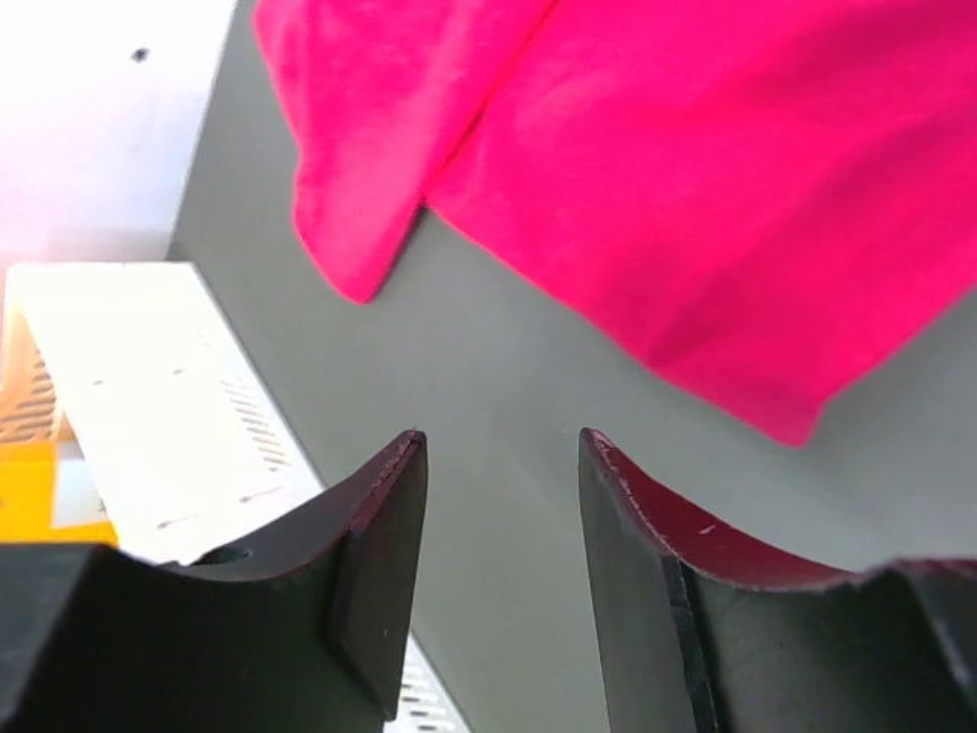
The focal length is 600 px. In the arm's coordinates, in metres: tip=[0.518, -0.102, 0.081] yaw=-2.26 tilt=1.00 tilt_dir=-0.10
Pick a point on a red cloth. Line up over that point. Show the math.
Red cloth: at (735, 179)
Spot straight below the gripper: (609, 416)
Error right in the image ~ 0.043 m
Error up in the image ~ 0.064 m
Image right, in the arm's axes = (cos(yaw), sin(yaw)) = (cos(-2.26), sin(-2.26)) = (-0.636, -0.772)
Image up, in the arm's axes = (-sin(yaw), cos(yaw)) = (0.772, -0.636)
Move = error right * image right + error up * image up = 0.043 * (-0.636, -0.772) + 0.064 * (0.772, -0.636) = (0.022, -0.074) m
Goal = tip + move = (0.518, -0.102) + (0.022, -0.074) = (0.540, -0.176) m
Distance to move = sqrt(0.022**2 + (-0.074)**2) = 0.077 m
Lined up already (within 0.02 m)? 0.077 >= 0.02, so no
